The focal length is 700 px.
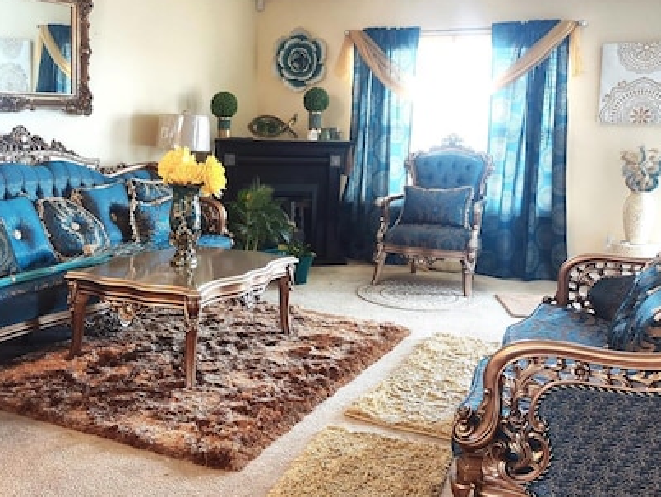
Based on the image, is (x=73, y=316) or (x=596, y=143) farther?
(x=596, y=143)

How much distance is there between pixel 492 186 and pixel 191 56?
2689 millimetres

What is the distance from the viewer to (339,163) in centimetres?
600

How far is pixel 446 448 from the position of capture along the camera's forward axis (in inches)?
108

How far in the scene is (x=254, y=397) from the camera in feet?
10.0

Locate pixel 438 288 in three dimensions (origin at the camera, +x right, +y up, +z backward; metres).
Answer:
(0.80, -0.30, -5.37)

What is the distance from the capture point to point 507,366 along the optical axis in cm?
195

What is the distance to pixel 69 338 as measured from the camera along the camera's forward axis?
149 inches

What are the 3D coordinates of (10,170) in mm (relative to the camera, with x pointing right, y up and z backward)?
(-1812, 442, -3843)

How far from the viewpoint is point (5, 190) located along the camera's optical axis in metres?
3.77

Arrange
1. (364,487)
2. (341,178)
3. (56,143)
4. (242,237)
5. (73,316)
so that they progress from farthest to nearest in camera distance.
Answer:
(341,178)
(242,237)
(56,143)
(73,316)
(364,487)

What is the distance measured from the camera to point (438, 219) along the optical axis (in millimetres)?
5396

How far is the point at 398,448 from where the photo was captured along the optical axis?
270cm

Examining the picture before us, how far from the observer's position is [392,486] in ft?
7.98

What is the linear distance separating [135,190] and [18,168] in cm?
82

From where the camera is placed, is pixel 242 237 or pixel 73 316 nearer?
pixel 73 316

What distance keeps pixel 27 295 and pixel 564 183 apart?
4.13 meters

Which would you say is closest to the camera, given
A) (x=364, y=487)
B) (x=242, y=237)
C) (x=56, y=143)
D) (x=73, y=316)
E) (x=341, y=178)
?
(x=364, y=487)

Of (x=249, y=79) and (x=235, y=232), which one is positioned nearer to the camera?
(x=235, y=232)

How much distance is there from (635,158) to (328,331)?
279cm

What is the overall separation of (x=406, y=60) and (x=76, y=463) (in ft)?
14.6

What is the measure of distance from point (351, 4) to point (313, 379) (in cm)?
394

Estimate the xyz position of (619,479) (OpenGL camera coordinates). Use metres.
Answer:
(0.73, -0.59, -1.89)
